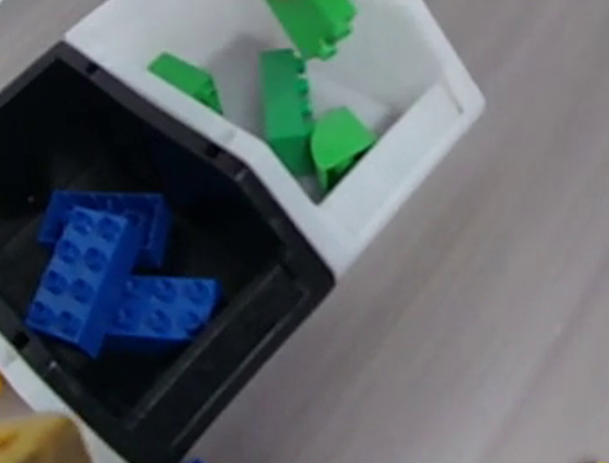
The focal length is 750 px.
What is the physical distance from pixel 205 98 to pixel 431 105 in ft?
0.400

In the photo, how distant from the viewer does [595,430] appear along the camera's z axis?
29.8 cm

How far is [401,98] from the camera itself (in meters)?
0.394

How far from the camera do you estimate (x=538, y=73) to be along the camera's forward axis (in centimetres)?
41.5

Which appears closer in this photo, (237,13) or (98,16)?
(98,16)

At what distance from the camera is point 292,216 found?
31.3cm

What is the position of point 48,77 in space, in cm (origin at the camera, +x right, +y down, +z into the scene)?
(-13.2, -7.4, 36.0)

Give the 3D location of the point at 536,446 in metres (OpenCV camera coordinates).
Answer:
(0.096, 0.094, 0.299)

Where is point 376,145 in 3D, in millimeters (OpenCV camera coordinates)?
(33, -40, 342)

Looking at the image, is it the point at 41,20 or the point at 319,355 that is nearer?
the point at 319,355

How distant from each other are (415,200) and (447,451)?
0.133m

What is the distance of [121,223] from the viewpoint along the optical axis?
33.4cm

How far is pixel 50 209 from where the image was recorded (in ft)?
1.222

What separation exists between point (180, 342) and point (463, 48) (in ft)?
0.797

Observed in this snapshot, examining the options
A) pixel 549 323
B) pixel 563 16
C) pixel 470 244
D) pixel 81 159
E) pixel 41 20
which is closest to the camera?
pixel 549 323

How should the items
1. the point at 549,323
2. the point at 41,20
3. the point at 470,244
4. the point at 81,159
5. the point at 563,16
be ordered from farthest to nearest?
the point at 41,20, the point at 563,16, the point at 81,159, the point at 470,244, the point at 549,323

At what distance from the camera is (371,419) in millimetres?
318

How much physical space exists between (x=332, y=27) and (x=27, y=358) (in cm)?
19.1

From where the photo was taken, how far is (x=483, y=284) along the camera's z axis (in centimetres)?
34.7

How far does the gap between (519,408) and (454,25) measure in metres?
0.247

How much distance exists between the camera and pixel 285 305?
0.317 m

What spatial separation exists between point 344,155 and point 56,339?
0.162 m

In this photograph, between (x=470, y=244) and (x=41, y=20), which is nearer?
(x=470, y=244)
